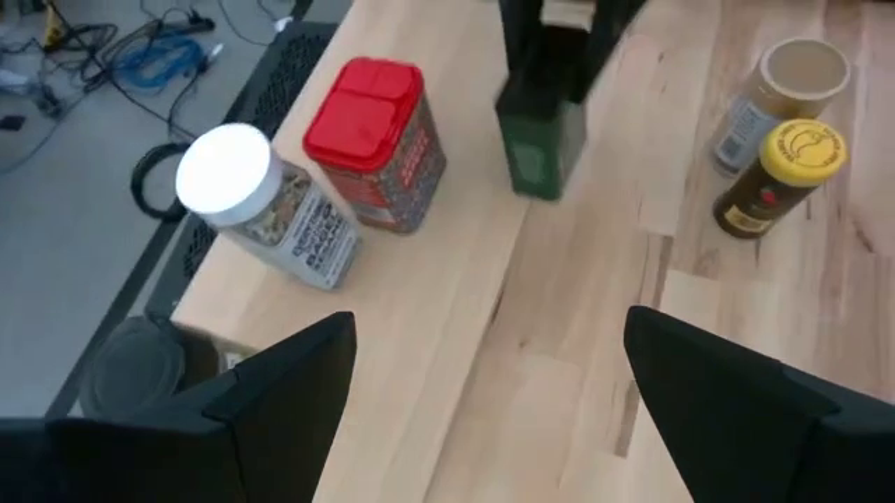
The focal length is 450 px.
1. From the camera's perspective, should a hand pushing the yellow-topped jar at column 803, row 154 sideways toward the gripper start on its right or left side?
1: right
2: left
1
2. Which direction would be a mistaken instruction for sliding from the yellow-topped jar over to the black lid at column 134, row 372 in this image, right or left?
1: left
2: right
2
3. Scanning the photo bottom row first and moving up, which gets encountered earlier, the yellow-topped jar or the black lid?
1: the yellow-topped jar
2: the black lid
2
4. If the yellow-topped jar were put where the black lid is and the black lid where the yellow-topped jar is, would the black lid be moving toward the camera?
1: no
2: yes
1
